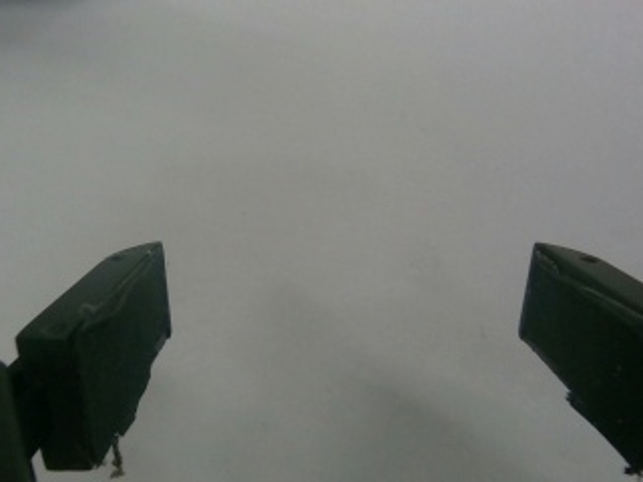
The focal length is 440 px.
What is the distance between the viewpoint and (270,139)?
0.183 meters

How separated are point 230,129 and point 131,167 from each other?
4.3 centimetres

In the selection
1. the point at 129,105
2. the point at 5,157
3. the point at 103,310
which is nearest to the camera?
the point at 103,310

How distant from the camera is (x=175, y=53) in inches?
8.12

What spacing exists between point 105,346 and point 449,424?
0.102 m

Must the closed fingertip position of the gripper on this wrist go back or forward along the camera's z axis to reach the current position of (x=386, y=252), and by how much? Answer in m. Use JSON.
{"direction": "forward", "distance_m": 0.047}

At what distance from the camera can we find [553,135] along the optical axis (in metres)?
0.209

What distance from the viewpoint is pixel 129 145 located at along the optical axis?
0.171 metres

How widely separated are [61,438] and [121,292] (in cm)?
2.4

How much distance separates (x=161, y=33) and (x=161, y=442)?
0.189 metres

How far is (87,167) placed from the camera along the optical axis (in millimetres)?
162

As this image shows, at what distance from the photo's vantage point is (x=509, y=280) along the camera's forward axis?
0.526 ft

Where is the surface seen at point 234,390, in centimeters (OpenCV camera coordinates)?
(-2.6, 4.4, 12.7)

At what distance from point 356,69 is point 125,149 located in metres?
0.117

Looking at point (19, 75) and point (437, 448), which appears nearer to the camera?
point (437, 448)

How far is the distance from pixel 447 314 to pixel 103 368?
0.112 metres

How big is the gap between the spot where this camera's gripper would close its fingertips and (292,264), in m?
0.042

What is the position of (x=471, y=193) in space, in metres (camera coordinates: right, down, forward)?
(0.061, -0.019, 0.181)

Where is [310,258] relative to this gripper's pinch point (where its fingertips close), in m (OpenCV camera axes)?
(-0.009, 0.000, 0.042)

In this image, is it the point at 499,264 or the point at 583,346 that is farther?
the point at 499,264

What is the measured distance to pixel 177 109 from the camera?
185 mm

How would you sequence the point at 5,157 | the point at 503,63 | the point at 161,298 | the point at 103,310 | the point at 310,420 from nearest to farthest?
the point at 103,310 < the point at 161,298 < the point at 310,420 < the point at 5,157 < the point at 503,63

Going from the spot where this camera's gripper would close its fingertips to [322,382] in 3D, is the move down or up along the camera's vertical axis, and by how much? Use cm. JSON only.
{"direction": "down", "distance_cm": 3.6}

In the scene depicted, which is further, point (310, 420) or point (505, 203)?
point (505, 203)

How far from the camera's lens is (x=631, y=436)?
6.7cm

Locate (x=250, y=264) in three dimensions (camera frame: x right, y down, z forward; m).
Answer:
(-0.025, 0.008, 0.149)

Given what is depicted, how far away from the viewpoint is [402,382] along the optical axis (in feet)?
0.442
